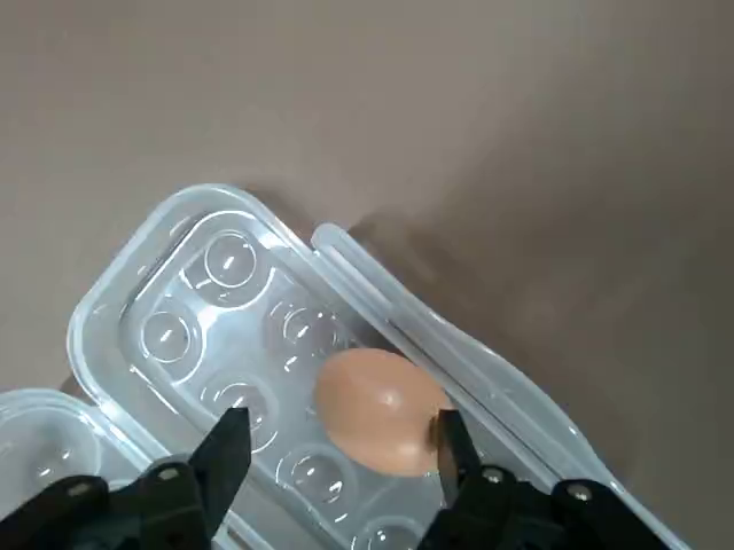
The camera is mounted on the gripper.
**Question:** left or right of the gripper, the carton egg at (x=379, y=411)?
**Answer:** I'd say right.

